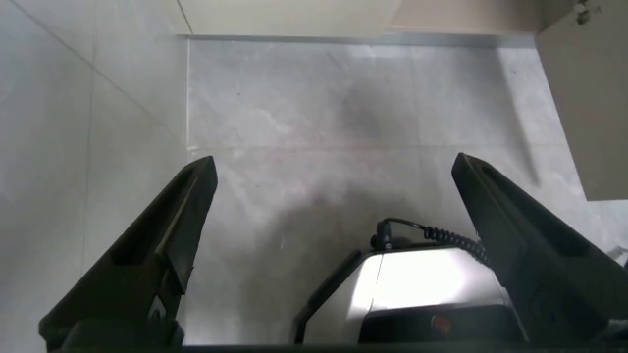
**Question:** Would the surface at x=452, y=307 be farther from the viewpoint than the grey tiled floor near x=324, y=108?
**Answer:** No.

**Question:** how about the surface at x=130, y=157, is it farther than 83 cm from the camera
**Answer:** No.

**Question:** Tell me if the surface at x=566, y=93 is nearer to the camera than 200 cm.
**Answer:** Yes.

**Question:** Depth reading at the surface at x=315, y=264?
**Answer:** 75.7 cm.

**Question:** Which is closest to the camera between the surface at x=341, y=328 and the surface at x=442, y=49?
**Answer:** The surface at x=341, y=328.

